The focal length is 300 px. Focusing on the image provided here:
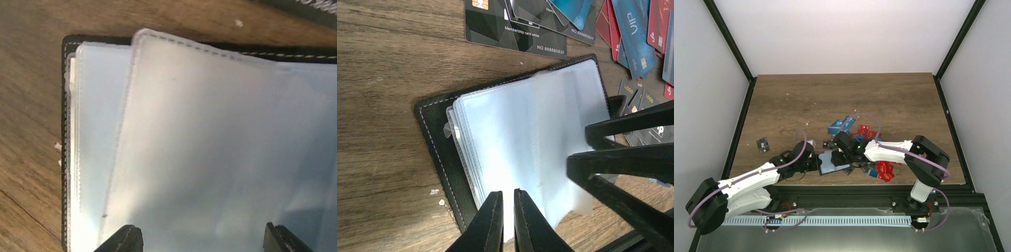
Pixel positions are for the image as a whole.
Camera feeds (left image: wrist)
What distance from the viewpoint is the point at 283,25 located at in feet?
0.30

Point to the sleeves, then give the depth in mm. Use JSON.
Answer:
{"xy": [245, 144], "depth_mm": 97}

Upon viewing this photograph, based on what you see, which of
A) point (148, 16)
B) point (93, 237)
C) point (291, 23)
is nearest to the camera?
point (291, 23)

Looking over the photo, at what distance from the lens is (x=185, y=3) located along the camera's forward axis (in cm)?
10.8

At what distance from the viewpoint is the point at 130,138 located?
111mm

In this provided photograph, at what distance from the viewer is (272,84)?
9.2 centimetres

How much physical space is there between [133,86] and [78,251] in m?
0.09

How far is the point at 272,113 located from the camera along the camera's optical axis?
93 millimetres

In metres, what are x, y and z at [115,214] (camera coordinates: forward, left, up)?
(0.118, 0.020, -0.035)

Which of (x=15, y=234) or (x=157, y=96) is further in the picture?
(x=15, y=234)

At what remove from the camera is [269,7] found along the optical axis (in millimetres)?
94

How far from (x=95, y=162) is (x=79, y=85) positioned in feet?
0.10

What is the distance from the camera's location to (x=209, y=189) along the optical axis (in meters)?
0.10

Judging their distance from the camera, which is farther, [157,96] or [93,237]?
[93,237]

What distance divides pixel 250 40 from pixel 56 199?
12.2 cm

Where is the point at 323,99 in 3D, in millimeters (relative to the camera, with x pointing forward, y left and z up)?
(86, -47, 8)

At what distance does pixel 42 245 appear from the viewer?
168 millimetres

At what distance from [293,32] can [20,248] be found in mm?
182
